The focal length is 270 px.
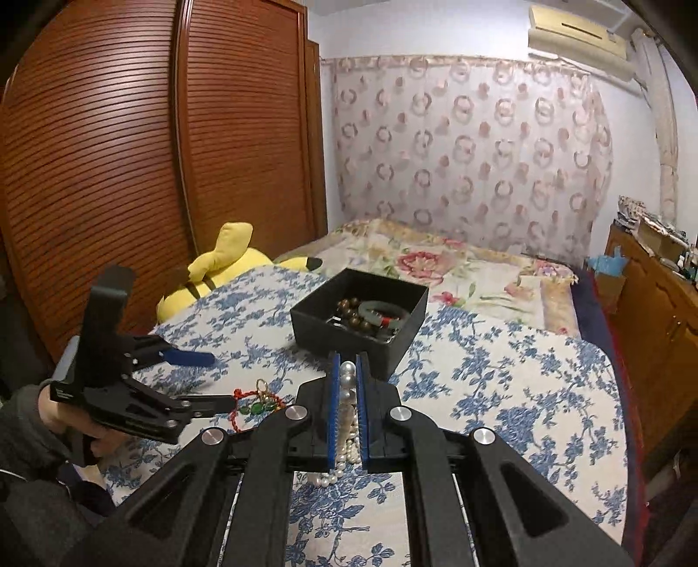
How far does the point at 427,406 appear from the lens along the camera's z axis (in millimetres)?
248

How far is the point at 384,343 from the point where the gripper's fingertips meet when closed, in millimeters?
128

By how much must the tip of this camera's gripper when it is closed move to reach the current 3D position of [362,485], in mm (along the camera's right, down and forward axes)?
(11, 122, 53)

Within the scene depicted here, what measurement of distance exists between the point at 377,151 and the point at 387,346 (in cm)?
214.0

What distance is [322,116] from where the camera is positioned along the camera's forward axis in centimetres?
195.3

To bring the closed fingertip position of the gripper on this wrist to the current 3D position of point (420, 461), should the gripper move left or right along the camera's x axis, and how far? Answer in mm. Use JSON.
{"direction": "right", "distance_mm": 18}

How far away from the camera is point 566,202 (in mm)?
1389

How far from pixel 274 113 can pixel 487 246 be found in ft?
5.808

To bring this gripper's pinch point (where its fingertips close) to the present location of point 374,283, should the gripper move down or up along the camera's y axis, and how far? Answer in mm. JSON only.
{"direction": "up", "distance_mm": 52}

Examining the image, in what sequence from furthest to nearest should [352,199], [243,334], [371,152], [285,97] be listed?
[352,199], [371,152], [285,97], [243,334]

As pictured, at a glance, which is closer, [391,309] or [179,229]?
[391,309]

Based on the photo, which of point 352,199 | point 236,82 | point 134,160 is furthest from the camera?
point 352,199

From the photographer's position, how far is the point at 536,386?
0.244 meters

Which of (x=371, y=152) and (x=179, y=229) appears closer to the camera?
(x=179, y=229)

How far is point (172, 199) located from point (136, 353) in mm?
812

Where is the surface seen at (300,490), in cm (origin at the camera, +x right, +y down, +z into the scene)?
(-3.9, 16.4, 17.9)

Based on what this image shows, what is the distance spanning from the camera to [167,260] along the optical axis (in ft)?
2.674

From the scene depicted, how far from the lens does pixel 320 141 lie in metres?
1.969

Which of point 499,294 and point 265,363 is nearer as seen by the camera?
point 265,363

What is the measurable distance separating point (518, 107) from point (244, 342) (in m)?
2.161

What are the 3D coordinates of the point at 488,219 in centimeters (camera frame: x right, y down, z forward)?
(108.6, -57.7, 181.6)

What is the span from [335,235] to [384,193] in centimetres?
97.0

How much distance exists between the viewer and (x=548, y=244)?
161.9cm

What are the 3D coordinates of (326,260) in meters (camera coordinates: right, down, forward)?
(-0.091, -0.144, 1.136)

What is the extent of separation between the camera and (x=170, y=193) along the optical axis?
75.2 centimetres

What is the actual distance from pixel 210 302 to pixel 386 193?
1985 mm

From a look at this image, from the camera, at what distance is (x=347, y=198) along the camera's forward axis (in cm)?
234.4
